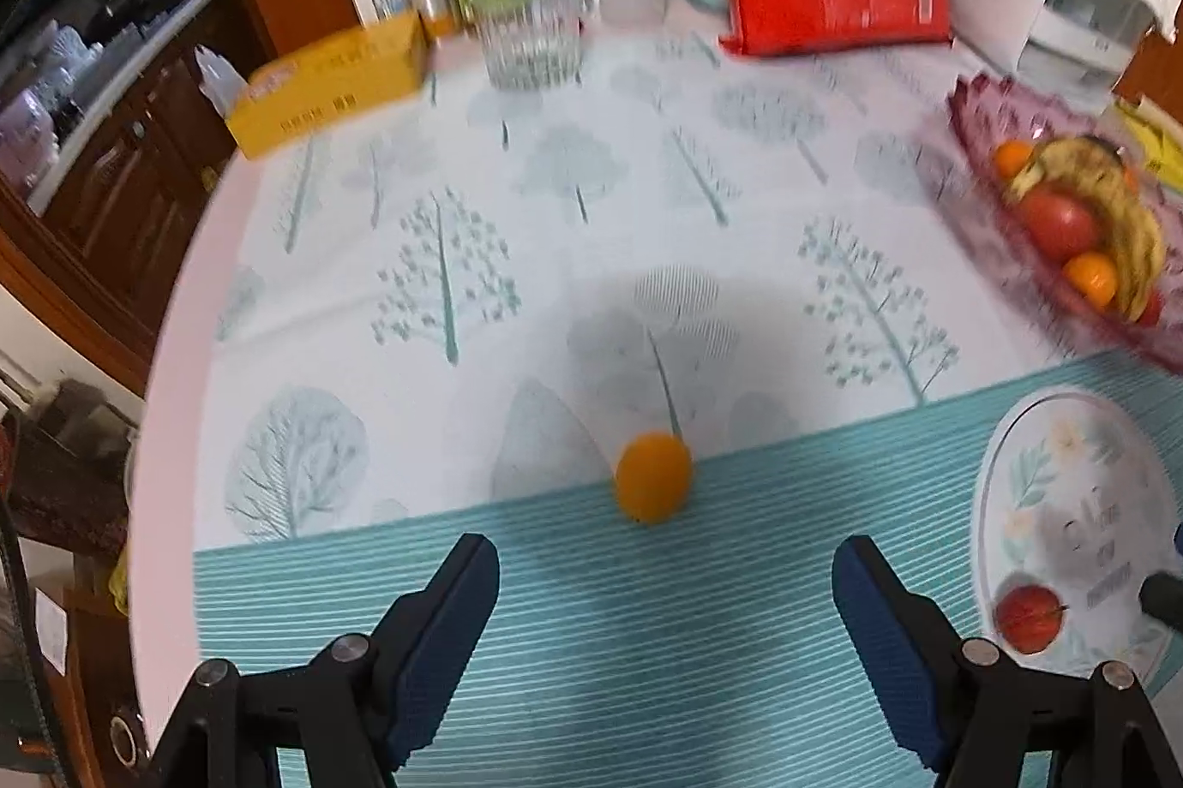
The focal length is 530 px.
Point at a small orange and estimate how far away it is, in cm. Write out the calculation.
Position in the image: (652, 477)
Edges: (653, 431), (653, 524)
Size in pixels = 524 - 431 = 93 px
Real size: about 3.7 cm
Depth = focal length * real size / size in pixels = 530 * 3.7 / 93 = 21.1 cm
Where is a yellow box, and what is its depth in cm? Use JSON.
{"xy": [336, 81], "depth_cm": 31.2}
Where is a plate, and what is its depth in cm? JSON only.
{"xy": [1083, 459], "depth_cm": 23.8}
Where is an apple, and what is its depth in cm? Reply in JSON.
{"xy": [1030, 617], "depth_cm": 18.1}
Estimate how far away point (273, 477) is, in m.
0.22
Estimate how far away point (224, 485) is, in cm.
21.6
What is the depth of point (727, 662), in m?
0.20
